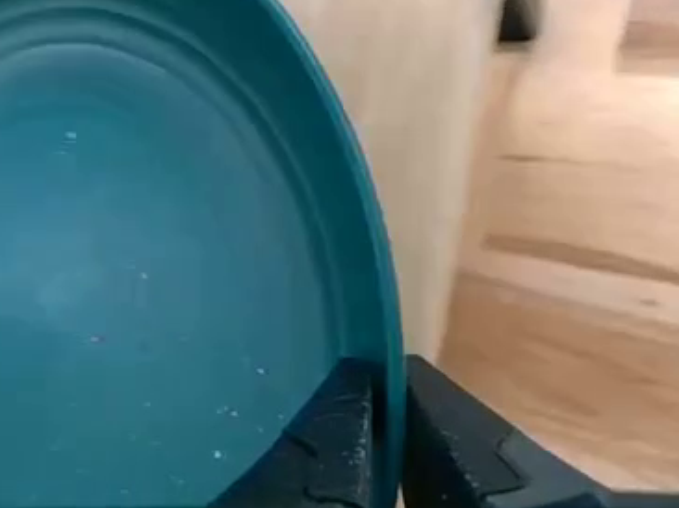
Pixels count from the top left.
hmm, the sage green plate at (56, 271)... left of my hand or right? left
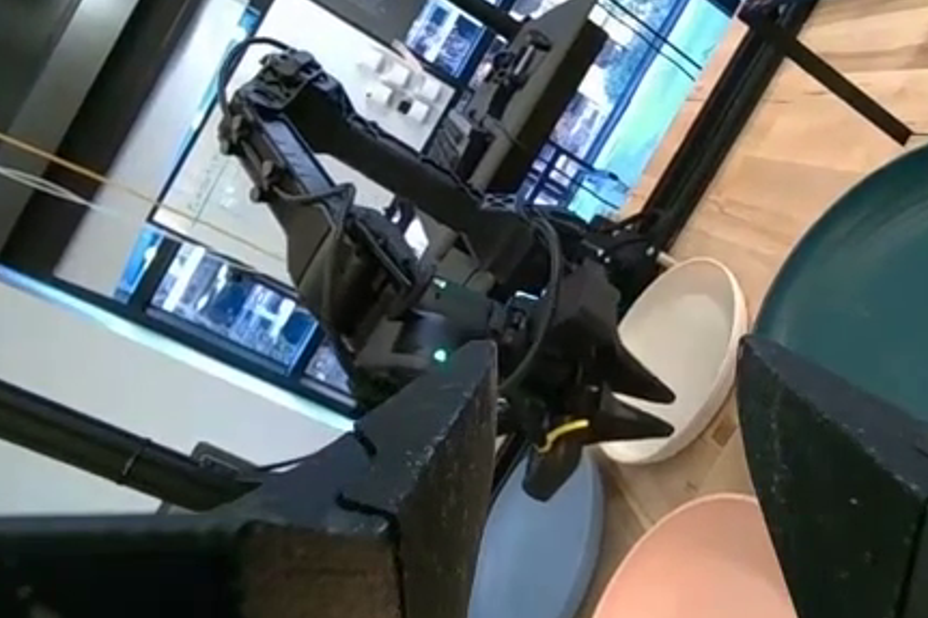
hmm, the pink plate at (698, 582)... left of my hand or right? right
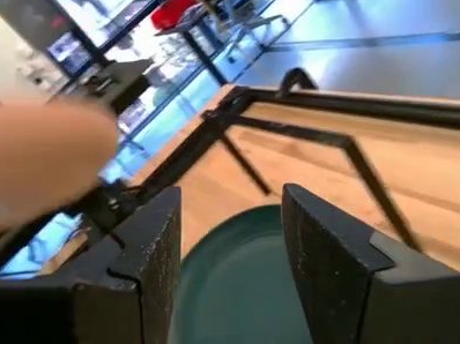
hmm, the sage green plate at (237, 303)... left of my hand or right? right
